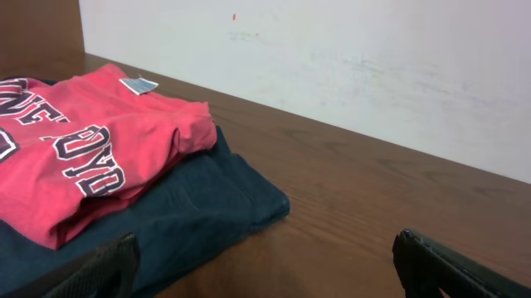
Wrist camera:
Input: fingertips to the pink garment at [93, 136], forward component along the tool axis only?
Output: 0.130 m
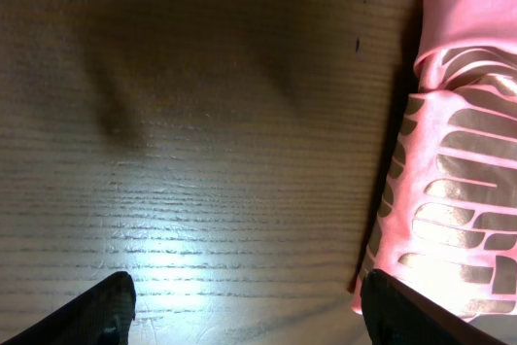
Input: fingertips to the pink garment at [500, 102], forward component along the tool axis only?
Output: 0.097 m
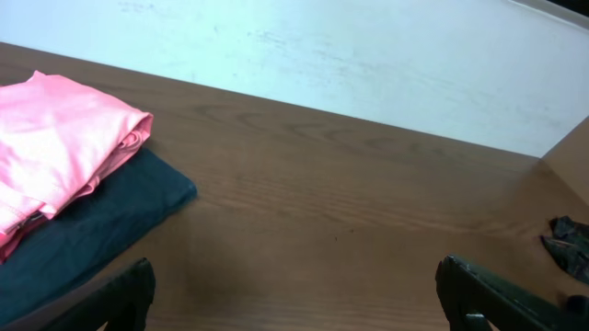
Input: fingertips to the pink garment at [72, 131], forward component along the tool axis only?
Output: 0.231 m
